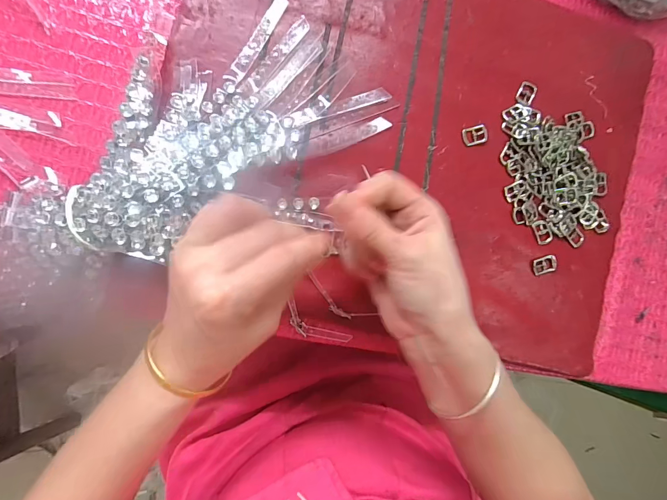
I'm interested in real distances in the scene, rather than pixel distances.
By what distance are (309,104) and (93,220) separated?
0.167 meters

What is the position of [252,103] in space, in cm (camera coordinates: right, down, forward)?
(-5.9, -10.8, 26.5)

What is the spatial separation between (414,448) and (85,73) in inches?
16.93

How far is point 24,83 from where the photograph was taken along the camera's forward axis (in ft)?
0.877

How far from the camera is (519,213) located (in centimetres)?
30.3

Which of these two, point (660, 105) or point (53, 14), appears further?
point (660, 105)

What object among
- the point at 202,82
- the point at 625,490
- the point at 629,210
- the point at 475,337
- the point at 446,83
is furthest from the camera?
the point at 625,490

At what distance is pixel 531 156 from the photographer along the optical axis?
303 mm

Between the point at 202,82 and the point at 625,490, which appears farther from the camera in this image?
the point at 625,490

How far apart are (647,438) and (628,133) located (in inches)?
57.12

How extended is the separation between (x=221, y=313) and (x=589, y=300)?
0.314 metres

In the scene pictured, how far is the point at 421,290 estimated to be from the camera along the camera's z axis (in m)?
0.196

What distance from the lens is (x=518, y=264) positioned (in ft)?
1.009

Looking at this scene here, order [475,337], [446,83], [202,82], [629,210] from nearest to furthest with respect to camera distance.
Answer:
[475,337], [202,82], [446,83], [629,210]

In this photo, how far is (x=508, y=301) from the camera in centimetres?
31.0

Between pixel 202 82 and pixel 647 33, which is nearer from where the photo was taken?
pixel 202 82

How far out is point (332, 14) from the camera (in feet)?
0.927

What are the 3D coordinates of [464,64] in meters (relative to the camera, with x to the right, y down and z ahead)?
(0.108, -0.153, 0.298)

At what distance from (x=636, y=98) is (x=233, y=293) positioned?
388 millimetres

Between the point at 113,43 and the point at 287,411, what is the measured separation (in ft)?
1.212

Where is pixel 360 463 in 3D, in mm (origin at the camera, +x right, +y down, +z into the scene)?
(26, 200, 339)

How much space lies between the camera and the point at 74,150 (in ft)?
0.894

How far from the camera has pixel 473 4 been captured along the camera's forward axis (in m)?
0.301
